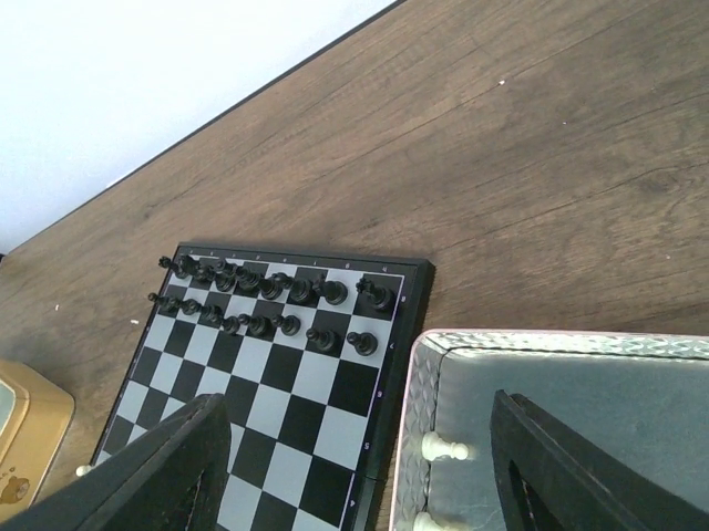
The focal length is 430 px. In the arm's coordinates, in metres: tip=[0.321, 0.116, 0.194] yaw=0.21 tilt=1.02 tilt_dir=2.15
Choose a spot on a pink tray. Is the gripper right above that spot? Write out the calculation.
Pink tray: pixel (620, 404)
Spot straight below the gripper: (525, 462)
Offset right in the image ~ 0.052 m
Offset up in the image ~ 0.026 m
Image right, in the arm's axes = (cos(yaw), sin(yaw)) = (cos(0.21), sin(0.21)) = (0.978, 0.208)
Image up, in the arm's axes = (-sin(yaw), cos(yaw)) = (-0.208, 0.978)
Move = offset right * image right + offset up * image up = 0.052 * (0.978, 0.208) + 0.026 * (-0.208, 0.978) = (0.045, 0.036) m
Target = tip + move = (0.321, 0.116) + (0.045, 0.036) = (0.366, 0.152) m
Distance to move = sqrt(0.045**2 + 0.036**2) = 0.058 m
Lined up (within 0.02 m)? 0.058 >= 0.02, so no
